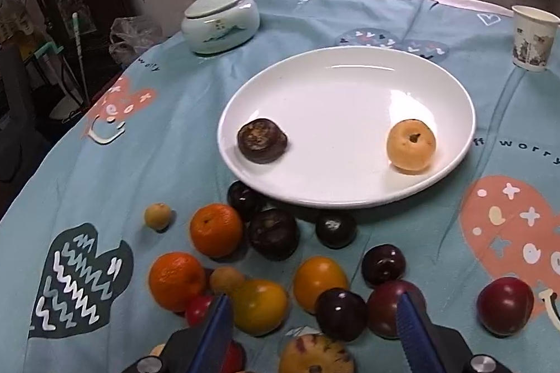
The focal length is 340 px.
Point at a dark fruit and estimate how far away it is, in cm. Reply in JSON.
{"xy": [341, 311], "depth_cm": 19.5}
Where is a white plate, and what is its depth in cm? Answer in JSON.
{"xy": [335, 100], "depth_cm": 37.3}
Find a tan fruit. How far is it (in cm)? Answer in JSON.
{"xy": [316, 369], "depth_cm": 18.7}
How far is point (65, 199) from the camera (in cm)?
34.5
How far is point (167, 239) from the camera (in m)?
0.30
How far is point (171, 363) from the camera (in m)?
0.08
